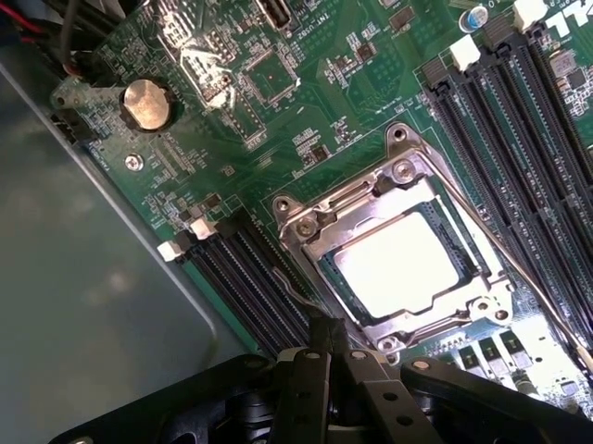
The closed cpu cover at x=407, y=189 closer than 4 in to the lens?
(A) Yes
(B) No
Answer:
B
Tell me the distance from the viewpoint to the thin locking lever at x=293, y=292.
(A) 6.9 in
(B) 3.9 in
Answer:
A
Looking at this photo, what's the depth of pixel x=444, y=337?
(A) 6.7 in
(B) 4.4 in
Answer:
A
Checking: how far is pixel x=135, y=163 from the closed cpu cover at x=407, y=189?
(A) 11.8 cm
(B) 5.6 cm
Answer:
A
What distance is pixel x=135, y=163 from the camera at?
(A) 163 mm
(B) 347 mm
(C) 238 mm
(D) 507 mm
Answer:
A
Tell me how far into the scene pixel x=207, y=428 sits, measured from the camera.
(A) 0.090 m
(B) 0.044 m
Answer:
A
